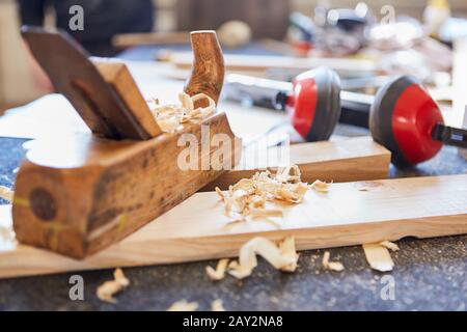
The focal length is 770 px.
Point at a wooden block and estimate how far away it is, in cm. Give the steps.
Position in the image: (317, 162)
Edges: (202, 189), (389, 156)
Span in the image = sqrt((389 - 202)^2 + (189 - 156)^2) = 190 px
Physical span ≈ 19.0 cm
Distance from the camera = focal length * physical span / span in the image = 770 * 19.0 / 190 = 77.0 cm
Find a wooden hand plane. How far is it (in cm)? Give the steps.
Position in the image: (114, 153)
Edges: (27, 244), (216, 36)
Span in the image = sqrt((216 - 27)^2 + (244 - 36)^2) = 281 px
Physical span ≈ 21.6 cm
Distance from the camera = focal length * physical span / span in the image = 770 * 21.6 / 281 = 59.2 cm
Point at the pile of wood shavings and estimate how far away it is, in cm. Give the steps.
Position in the image: (264, 193)
Edges: (225, 205), (307, 184)
Span in the image = sqrt((307 - 225)^2 + (205 - 184)^2) = 85 px
Physical span ≈ 7.6 cm
Distance from the camera = focal length * physical span / span in the image = 770 * 7.6 / 85 = 68.8 cm
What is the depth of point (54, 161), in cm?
58.6
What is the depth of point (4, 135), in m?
0.879
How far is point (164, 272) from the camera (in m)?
0.616
